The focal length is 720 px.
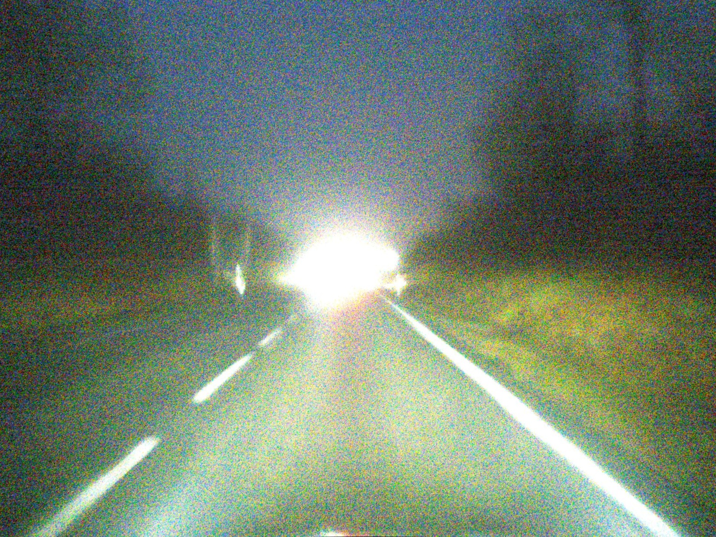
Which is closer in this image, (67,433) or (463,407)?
(67,433)

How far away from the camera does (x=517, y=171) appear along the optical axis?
31110 mm

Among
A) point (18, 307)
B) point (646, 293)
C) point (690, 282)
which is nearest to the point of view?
point (690, 282)

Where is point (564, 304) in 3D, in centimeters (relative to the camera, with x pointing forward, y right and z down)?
(2149, 614, 102)

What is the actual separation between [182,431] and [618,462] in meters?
3.89

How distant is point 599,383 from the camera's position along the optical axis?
34.3 feet

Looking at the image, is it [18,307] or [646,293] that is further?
[18,307]

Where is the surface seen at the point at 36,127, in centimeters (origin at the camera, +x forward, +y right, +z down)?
(3070, -1361, -569)

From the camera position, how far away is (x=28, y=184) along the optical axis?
81.9 feet

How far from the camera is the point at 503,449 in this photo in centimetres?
626

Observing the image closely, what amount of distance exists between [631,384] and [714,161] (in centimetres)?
681

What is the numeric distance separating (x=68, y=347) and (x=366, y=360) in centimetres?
608

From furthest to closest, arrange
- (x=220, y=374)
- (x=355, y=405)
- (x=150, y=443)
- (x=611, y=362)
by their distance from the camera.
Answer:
(x=611, y=362) → (x=220, y=374) → (x=355, y=405) → (x=150, y=443)

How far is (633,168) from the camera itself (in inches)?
919

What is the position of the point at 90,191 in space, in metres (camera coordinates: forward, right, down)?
(31.08, -11.47, -3.14)

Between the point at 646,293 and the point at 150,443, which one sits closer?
the point at 150,443

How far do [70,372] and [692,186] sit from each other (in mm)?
14077

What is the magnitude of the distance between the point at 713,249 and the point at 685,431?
33.2 ft

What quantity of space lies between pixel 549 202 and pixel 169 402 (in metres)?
23.1

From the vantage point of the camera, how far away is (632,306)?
17.0 meters

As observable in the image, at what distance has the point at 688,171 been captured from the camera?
18242 mm

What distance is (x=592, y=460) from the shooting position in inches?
233

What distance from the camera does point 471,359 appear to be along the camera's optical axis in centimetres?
1186
